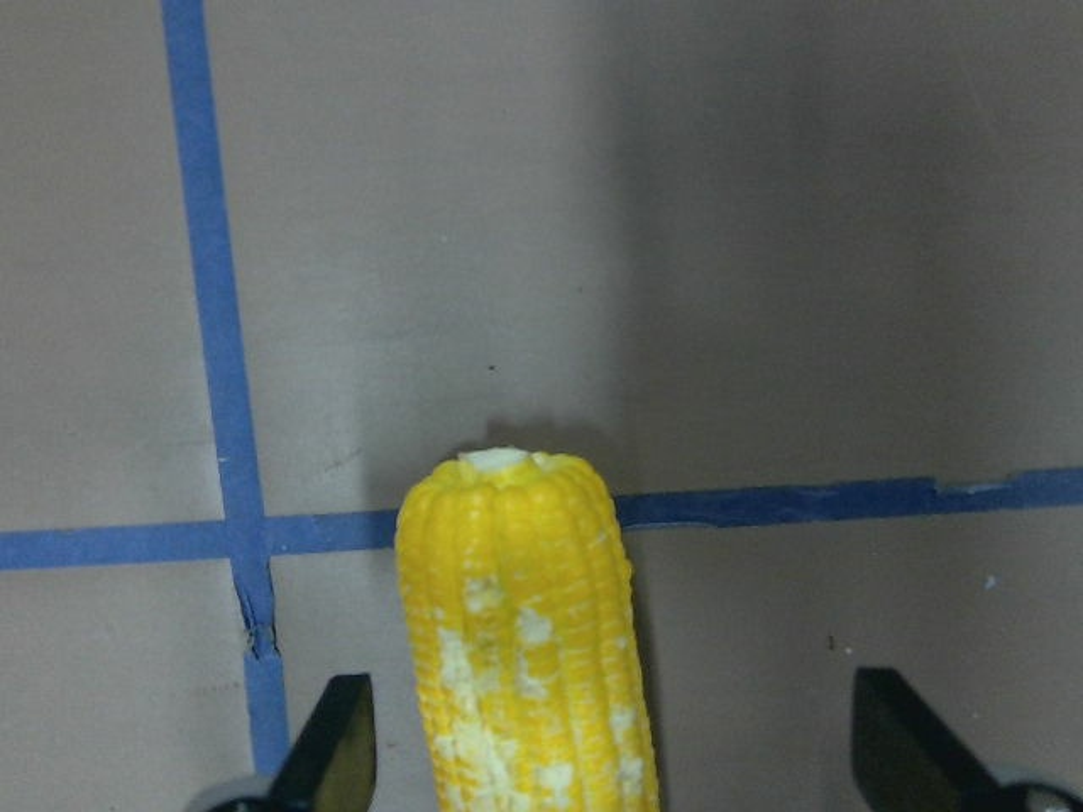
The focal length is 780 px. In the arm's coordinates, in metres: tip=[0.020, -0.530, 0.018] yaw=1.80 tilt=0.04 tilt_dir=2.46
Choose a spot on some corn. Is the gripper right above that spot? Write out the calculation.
Corn: at (510, 550)
Going straight down, the gripper lands at: (607, 690)
Error right in the picture ~ -0.019 m
Error up in the picture ~ 0.030 m
Picture right, in the arm's axes = (cos(yaw), sin(yaw)) = (cos(1.80), sin(1.80)) = (-0.227, 0.974)
Picture up, in the arm's axes = (-sin(yaw), cos(yaw)) = (-0.974, -0.227)
Move = error right * picture right + error up * picture up = -0.019 * (-0.227, 0.974) + 0.030 * (-0.974, -0.227) = (-0.025, -0.025) m
Goal = tip + move = (0.020, -0.530) + (-0.025, -0.025) = (-0.005, -0.555) m
Length of the move = sqrt((-0.025)**2 + (-0.025)**2) = 0.035 m
Lined up (within 0.02 m)? 0.035 >= 0.02, so no
